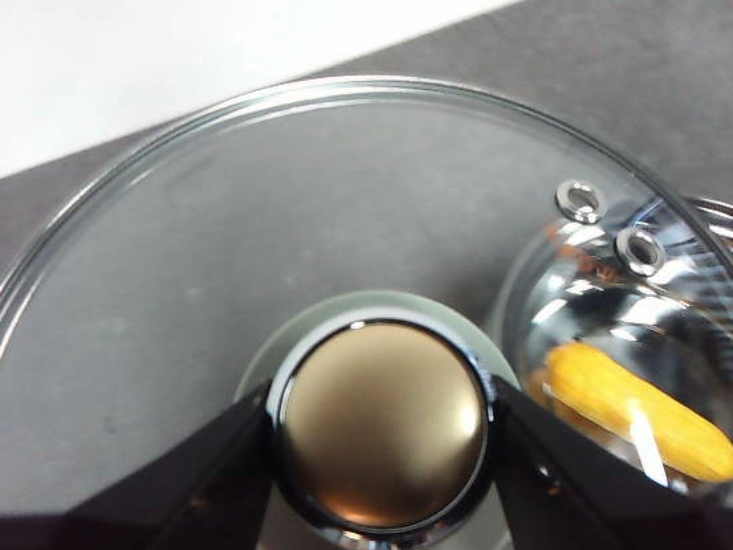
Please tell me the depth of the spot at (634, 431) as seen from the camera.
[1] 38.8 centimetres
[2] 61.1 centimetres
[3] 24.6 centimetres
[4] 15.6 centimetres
[1]
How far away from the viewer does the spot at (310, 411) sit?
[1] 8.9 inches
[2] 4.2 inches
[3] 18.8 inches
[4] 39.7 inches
[2]
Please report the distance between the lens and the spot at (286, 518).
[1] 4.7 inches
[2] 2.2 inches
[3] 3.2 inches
[1]
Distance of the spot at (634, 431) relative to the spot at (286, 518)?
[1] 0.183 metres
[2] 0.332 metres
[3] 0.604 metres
[2]
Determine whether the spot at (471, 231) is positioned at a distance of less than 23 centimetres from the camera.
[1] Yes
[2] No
[2]
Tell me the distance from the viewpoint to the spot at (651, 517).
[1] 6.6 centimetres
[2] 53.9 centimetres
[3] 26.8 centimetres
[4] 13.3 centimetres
[1]
